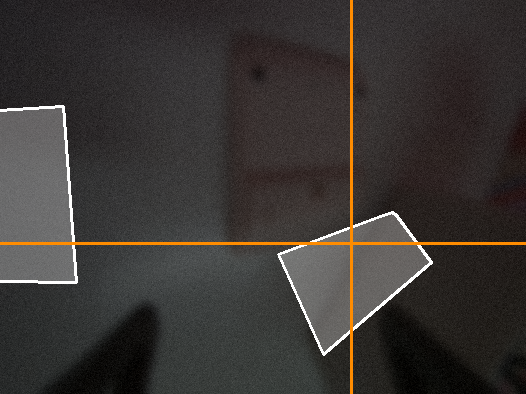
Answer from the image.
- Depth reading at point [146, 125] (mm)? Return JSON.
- {"result_mm": 134}
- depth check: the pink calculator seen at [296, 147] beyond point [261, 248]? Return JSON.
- {"result": false}
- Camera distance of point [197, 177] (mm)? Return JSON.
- {"result_mm": 157}
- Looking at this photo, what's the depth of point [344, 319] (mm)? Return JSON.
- {"result_mm": 262}
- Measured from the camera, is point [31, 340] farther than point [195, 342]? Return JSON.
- {"result": false}
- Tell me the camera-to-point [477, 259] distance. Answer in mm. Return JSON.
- {"result_mm": 177}
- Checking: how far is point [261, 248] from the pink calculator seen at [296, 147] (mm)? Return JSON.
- {"result_mm": 87}
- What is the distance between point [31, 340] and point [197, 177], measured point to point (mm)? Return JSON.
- {"result_mm": 136}
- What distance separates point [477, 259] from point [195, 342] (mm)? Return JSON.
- {"result_mm": 259}
